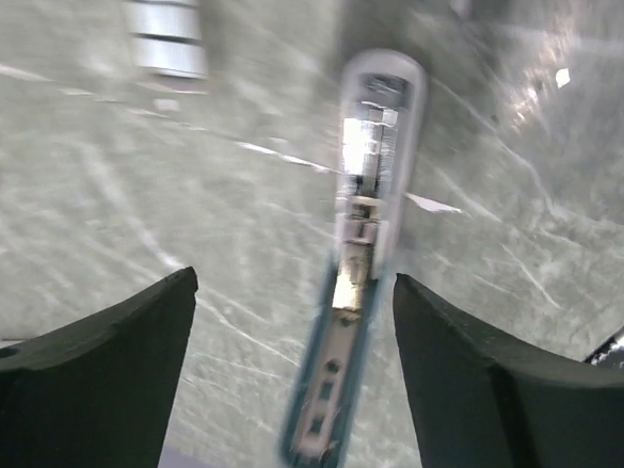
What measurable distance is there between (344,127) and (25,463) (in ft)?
0.52

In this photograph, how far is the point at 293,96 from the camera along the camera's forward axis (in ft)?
0.61

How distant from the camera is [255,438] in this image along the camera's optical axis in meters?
0.45

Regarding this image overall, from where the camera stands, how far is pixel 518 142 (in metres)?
0.17

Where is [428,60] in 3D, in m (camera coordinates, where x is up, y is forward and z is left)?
(0.067, 0.160, -0.045)

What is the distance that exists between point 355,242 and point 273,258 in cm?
8.5

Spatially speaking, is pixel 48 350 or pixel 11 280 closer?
pixel 48 350

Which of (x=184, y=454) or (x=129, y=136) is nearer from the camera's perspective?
(x=129, y=136)

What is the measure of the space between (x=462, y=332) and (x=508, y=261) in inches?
5.35

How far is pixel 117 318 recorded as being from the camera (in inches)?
3.81

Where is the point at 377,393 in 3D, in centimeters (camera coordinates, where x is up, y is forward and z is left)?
(-12.3, 32.3, -5.0)

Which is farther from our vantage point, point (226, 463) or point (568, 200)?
point (226, 463)

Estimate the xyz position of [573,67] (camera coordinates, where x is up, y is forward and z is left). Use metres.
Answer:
(0.059, 0.147, -0.093)

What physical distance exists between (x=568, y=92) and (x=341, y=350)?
5.37 inches

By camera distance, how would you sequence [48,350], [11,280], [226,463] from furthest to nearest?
[226,463] → [11,280] → [48,350]

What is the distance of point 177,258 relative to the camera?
0.29 m

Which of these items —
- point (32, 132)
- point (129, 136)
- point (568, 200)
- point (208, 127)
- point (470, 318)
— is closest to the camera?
point (470, 318)

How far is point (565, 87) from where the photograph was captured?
0.15 meters

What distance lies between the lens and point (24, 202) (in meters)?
0.30

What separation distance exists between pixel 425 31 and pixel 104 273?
0.29 metres

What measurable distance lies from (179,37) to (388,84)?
8.9cm

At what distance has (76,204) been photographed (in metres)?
0.28

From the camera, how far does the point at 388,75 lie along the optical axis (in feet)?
0.55
